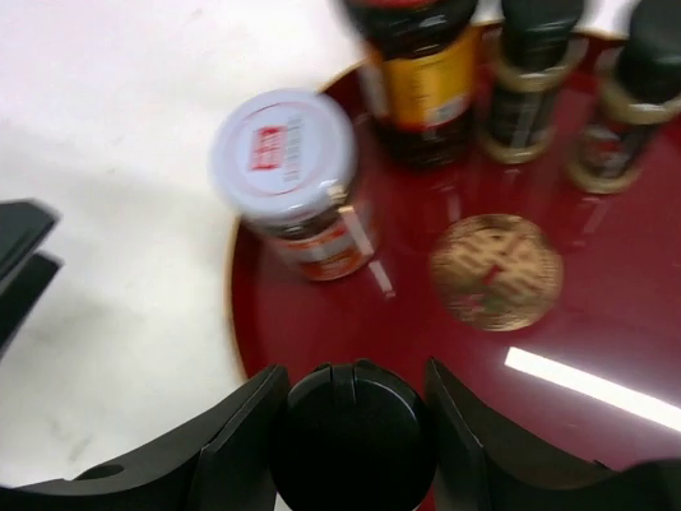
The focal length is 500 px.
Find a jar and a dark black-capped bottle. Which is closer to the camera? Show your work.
Jar: pixel (286, 153), depth ~ 21.2 cm
Dark black-capped bottle: pixel (673, 37), depth ~ 18.9 cm
Depths: 18.9 < 21.2
Closer to the camera: dark black-capped bottle
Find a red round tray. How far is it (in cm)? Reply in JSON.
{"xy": [648, 362], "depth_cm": 26.1}
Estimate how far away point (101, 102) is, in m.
0.360
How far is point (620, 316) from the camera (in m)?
0.269
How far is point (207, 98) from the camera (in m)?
0.347
